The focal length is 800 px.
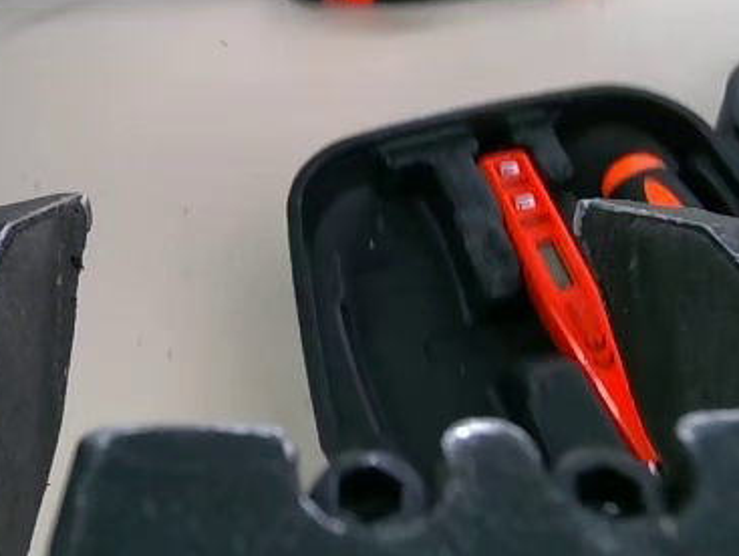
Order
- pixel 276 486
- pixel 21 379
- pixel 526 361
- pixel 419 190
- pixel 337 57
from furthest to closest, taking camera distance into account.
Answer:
pixel 337 57
pixel 419 190
pixel 526 361
pixel 21 379
pixel 276 486

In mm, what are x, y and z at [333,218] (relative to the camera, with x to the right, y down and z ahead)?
(-12, -19, 258)

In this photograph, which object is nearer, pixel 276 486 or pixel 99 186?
pixel 276 486

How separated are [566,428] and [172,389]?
0.11m

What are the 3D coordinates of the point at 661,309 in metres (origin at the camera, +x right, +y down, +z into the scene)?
(0.030, 0.003, 0.087)

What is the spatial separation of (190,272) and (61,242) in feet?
0.58

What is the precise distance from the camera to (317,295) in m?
0.23

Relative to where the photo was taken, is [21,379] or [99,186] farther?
[99,186]

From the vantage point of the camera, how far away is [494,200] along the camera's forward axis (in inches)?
10.01

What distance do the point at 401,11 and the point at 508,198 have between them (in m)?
0.13

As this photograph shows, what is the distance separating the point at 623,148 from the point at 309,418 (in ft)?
0.45

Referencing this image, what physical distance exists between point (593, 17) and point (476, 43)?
0.175 feet

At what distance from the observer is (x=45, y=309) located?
8.2cm

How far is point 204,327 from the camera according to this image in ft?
0.83

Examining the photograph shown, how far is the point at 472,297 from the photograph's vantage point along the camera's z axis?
0.25 metres

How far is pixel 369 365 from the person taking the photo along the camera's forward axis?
239 millimetres

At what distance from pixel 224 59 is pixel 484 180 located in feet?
0.43

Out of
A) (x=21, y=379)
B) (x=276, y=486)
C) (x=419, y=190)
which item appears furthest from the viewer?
(x=419, y=190)

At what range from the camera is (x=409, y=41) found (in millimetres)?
332

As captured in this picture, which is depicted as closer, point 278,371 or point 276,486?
point 276,486

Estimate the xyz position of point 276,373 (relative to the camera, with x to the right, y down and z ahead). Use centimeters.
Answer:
(-2.8, 2.9, 24.5)

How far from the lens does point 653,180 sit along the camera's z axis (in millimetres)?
254

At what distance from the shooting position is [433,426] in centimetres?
23.0
